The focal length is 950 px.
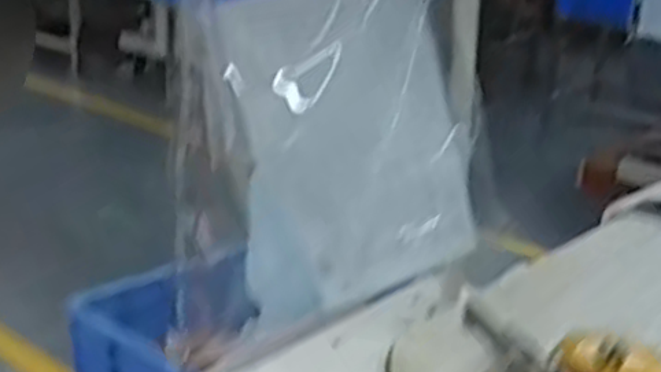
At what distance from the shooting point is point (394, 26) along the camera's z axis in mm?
618

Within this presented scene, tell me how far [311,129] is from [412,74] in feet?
0.268

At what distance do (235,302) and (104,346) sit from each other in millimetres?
499

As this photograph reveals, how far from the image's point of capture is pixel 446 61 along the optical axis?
66.6 cm

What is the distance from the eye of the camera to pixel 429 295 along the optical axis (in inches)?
30.57

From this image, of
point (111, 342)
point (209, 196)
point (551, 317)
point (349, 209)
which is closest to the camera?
point (551, 317)

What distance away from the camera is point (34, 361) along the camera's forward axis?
223.8 centimetres

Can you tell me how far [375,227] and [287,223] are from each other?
0.205 feet

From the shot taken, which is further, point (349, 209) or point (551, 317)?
point (349, 209)

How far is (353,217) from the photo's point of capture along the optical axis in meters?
0.626

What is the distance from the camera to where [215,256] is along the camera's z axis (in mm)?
559

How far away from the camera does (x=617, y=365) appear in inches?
8.65

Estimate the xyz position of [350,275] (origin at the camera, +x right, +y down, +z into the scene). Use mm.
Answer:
(13, 58, 618)

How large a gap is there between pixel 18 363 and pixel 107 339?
4.392ft

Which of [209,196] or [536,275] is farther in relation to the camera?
[209,196]

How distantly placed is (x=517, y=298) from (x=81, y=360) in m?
0.714

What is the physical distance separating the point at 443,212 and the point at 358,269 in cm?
8.2

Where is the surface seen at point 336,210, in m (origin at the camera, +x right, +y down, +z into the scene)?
(0.004, 0.016, 0.621)

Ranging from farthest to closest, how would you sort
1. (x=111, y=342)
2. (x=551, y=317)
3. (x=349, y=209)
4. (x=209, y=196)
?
1. (x=111, y=342)
2. (x=349, y=209)
3. (x=209, y=196)
4. (x=551, y=317)

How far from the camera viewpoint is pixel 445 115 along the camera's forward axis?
667 millimetres

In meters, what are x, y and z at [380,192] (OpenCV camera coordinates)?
(0.033, 0.005, 0.634)

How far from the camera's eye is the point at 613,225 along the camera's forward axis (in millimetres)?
439

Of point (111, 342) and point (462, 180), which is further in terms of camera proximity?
point (111, 342)
